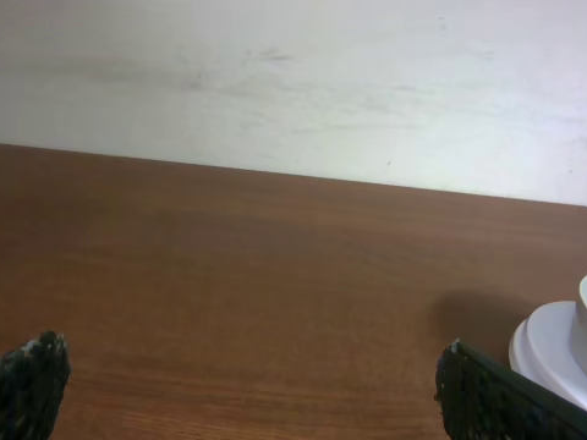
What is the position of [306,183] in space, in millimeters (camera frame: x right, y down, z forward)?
(18, -54, 597)

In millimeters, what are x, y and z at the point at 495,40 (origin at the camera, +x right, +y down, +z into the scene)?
(263, -234, 540)

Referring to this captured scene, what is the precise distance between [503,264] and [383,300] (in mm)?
168

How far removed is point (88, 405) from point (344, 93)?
1.619 ft

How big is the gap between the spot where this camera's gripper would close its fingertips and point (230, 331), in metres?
0.24

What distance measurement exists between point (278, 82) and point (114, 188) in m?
0.28

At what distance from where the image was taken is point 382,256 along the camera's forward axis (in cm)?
45.0

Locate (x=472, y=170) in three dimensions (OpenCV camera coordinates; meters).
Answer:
(0.271, -0.075, 0.628)

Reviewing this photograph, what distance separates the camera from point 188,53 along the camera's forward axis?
0.55 metres

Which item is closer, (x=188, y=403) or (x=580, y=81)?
(x=188, y=403)

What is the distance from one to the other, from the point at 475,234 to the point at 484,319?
0.546ft

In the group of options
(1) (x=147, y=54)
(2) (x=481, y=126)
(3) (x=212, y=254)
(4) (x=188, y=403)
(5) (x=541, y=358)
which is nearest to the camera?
(4) (x=188, y=403)

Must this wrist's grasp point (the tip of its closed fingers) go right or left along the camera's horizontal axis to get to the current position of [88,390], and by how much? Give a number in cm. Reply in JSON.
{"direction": "left", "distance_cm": 13.4}

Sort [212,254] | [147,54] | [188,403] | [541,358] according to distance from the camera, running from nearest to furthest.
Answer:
[188,403]
[541,358]
[212,254]
[147,54]

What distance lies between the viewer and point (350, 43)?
1.793ft

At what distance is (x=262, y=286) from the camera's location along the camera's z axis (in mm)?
380

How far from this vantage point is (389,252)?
1.499 feet

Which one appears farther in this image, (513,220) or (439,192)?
(439,192)

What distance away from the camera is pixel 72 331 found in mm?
305

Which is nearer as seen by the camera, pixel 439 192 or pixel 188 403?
pixel 188 403

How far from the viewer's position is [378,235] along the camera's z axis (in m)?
0.49

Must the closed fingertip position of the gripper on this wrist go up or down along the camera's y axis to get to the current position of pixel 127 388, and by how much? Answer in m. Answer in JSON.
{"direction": "down", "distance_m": 0.085}

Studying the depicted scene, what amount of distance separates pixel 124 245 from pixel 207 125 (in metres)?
0.26

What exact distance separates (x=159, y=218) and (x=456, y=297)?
33.5 centimetres

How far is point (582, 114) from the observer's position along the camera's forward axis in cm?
58.0

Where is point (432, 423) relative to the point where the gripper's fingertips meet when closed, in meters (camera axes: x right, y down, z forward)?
(0.103, 0.105, 0.183)

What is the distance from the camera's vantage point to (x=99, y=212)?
465 mm
